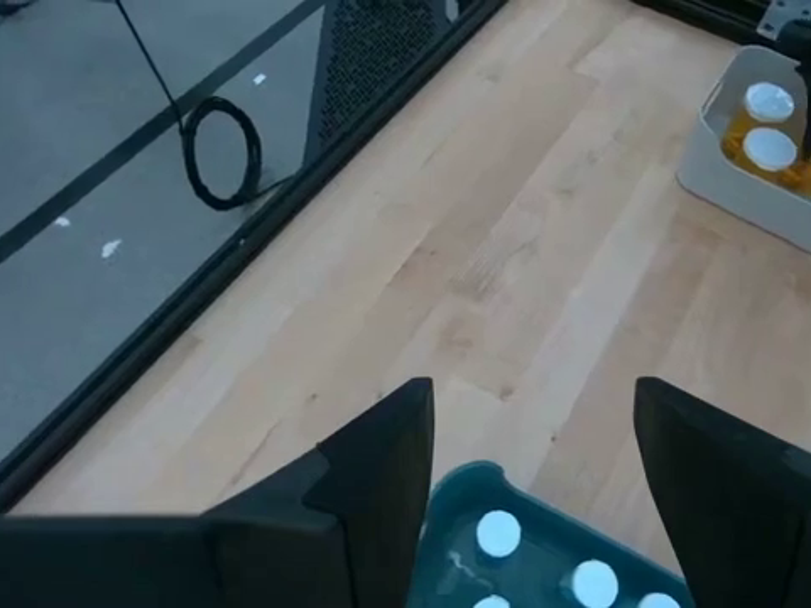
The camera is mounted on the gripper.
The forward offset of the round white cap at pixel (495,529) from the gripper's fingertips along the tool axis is 0.17 metres.
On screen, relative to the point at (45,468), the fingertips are higher.
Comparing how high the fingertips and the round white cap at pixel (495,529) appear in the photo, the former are higher.
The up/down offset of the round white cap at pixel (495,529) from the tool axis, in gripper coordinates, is 0.18 metres down.
